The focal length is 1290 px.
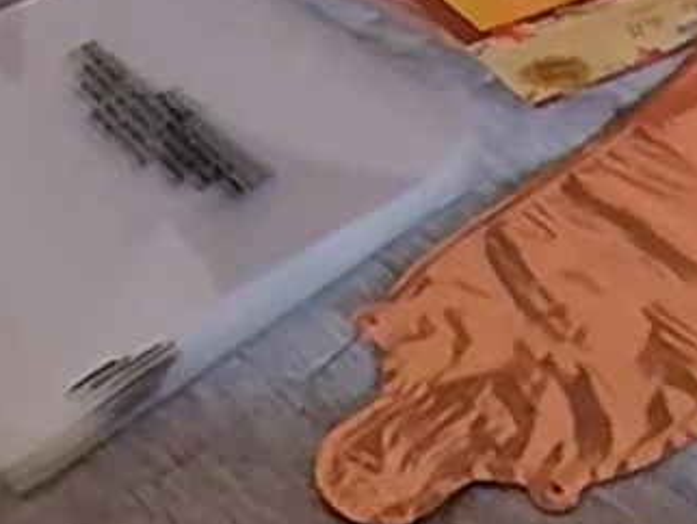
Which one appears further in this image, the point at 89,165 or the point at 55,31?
the point at 55,31

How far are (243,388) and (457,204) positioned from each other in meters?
0.12

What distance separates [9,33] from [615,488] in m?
0.31

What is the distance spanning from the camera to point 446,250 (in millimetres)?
469

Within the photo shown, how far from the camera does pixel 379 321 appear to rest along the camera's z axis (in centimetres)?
45.1

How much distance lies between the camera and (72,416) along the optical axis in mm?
421

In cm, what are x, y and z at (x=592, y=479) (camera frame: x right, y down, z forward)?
(7.7, 6.8, 40.9)

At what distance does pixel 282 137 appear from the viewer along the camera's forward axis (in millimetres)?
506

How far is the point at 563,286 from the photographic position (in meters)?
0.46

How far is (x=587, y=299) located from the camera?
45.9 cm

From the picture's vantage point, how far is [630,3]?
1.795ft

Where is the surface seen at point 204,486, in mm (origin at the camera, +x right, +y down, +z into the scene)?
(-45, 70, 416)

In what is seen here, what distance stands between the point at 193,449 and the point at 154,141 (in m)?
0.14

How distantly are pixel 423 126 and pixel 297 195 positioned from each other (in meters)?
0.06

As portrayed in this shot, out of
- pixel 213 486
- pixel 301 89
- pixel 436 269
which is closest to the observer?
pixel 213 486

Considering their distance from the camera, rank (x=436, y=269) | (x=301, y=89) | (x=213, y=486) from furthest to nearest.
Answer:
(x=301, y=89), (x=436, y=269), (x=213, y=486)

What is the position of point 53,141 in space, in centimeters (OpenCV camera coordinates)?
(-11.3, -4.6, 50.1)

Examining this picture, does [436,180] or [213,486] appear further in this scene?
[436,180]

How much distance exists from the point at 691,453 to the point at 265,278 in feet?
0.51

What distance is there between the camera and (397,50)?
55.4cm

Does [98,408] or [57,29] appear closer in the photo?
[98,408]

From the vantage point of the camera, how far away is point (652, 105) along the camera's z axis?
543 mm

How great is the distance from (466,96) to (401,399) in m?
0.16
